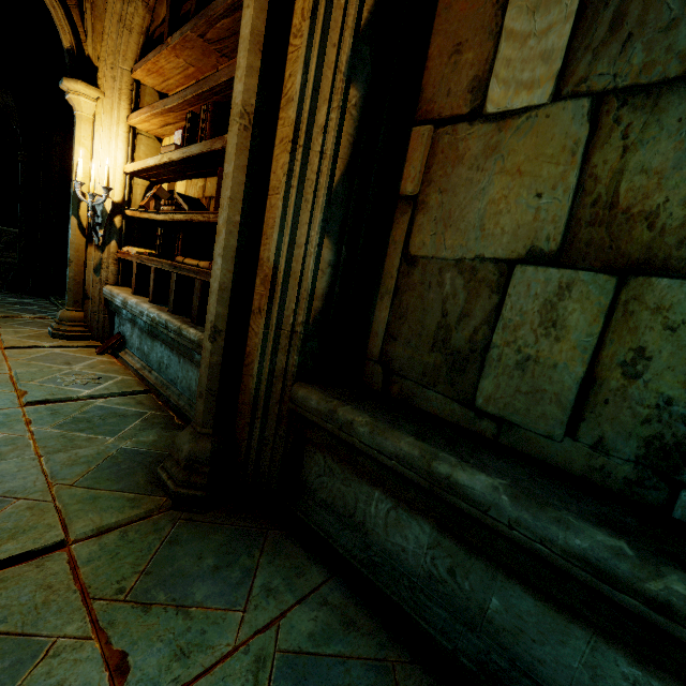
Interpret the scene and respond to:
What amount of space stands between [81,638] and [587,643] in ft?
6.10

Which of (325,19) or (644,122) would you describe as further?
(325,19)

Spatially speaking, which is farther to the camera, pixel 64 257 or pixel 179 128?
pixel 64 257

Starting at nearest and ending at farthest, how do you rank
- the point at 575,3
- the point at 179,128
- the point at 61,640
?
1. the point at 61,640
2. the point at 575,3
3. the point at 179,128

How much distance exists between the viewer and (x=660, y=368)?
4.38 feet

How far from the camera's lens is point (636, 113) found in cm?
138

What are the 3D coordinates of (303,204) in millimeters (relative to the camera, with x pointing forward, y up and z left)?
(1915, 775, 218)

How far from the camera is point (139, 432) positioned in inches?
110

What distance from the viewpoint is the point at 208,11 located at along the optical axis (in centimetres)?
296

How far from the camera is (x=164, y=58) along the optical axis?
3.74 metres

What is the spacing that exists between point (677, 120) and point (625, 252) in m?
0.50

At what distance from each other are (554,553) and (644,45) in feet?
6.44

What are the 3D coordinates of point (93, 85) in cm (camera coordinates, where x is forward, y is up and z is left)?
(434, 326, 316)

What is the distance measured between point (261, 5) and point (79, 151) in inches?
158

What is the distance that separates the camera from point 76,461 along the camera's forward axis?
224 centimetres

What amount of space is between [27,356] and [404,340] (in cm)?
439

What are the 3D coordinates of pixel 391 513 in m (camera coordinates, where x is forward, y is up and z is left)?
(1.77, -0.88, -0.25)

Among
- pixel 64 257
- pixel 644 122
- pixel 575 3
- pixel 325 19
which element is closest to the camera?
pixel 644 122

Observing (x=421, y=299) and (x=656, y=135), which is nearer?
(x=656, y=135)

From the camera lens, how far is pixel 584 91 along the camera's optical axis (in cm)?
149

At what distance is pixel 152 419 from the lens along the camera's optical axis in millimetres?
3033

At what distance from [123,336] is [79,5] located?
13.0 ft

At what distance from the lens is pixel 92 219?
14.4ft
